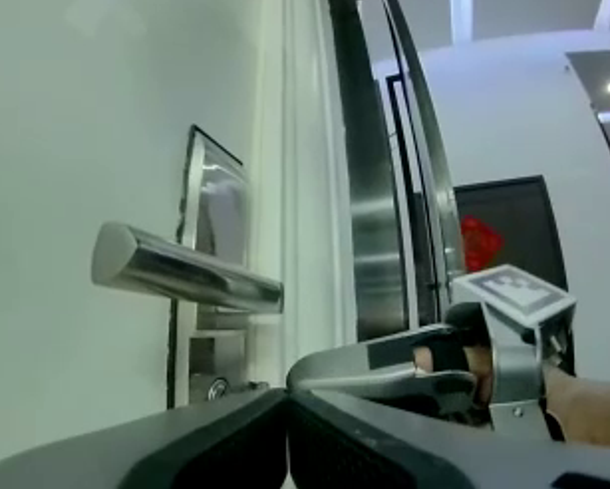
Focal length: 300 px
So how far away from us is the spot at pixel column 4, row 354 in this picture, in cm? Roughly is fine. 9 cm
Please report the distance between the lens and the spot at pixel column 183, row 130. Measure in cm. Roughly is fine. 21 cm
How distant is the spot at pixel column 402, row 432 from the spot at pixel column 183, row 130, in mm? 226 mm
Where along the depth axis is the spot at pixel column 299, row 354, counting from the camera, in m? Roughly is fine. 0.26 m
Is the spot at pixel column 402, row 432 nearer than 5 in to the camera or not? Yep
